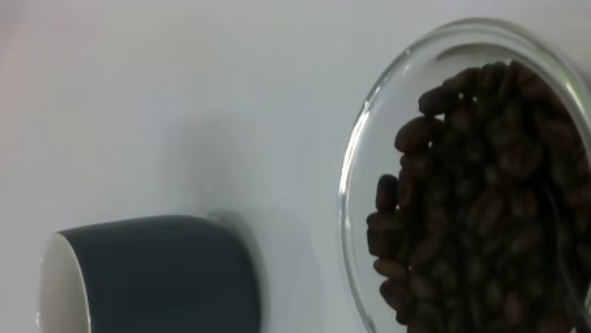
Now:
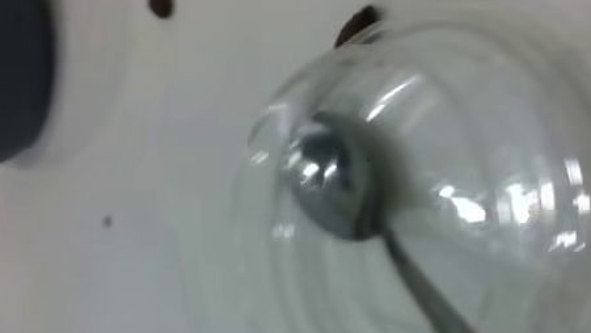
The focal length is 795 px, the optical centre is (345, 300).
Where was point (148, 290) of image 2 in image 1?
out of view
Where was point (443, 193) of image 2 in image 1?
out of view
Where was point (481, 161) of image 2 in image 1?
out of view
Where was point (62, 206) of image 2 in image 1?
out of view
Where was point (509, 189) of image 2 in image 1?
out of view
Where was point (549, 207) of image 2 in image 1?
out of view
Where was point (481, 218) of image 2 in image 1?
out of view
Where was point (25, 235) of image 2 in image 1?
out of view
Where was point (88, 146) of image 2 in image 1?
out of view
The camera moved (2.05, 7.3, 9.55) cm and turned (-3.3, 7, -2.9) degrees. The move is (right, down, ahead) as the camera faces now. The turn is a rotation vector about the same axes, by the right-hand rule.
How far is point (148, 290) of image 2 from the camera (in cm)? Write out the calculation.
Match in image 1: out of view, so can't triangulate
Estimated depth: about 27.8 cm
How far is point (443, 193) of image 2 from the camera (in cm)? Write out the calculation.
Match in image 1: out of view, so can't triangulate
Estimated depth: about 18.0 cm
